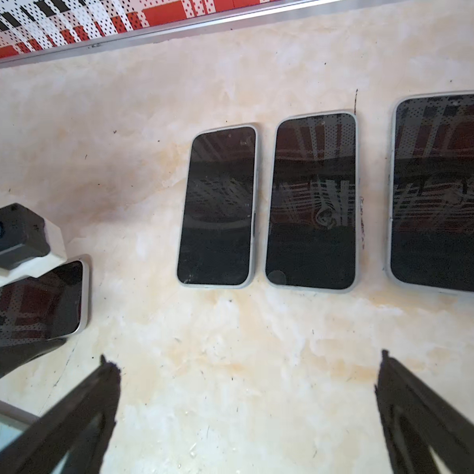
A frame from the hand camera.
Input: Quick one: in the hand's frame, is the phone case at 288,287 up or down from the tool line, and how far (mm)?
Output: 45 mm down
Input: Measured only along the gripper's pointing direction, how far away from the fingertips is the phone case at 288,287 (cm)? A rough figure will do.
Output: 11 cm
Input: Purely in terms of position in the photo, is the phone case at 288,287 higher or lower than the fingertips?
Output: higher
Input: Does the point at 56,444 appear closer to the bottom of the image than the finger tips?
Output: yes
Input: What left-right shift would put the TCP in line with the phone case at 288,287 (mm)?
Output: 35 mm right
